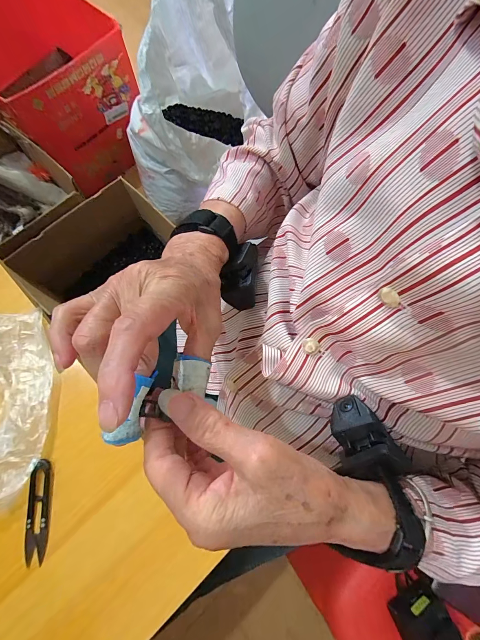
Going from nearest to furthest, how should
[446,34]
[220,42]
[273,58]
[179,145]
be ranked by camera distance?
[446,34] → [273,58] → [179,145] → [220,42]

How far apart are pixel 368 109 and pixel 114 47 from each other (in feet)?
2.889

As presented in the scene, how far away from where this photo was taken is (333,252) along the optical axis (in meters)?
0.203

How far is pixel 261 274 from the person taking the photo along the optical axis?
0.934 feet

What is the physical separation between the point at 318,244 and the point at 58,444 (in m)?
0.352

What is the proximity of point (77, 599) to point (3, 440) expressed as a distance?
18.5 centimetres

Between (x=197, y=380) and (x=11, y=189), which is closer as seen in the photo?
(x=197, y=380)

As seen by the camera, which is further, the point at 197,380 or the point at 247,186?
the point at 247,186

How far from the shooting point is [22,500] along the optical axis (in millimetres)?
316

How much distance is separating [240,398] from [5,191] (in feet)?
3.051

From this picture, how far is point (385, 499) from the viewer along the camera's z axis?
172mm

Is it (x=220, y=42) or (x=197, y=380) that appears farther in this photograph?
(x=220, y=42)

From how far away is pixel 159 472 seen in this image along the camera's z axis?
151 millimetres

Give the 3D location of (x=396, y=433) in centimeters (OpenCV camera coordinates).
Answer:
(12.3, 8.9, 22.1)

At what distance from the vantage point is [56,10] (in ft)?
2.282

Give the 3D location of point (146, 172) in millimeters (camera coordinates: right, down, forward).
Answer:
(-267, -418, 802)

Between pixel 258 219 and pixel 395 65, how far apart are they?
0.533ft

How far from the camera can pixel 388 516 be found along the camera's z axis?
16.0 centimetres

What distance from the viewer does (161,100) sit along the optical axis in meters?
0.437

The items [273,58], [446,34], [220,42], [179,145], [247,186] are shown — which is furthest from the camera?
[220,42]

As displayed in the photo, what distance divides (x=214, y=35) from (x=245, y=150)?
1.688ft

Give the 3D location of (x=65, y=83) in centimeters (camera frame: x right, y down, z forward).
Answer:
(-42.0, -57.0, 68.0)

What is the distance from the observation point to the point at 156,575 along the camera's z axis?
0.985ft
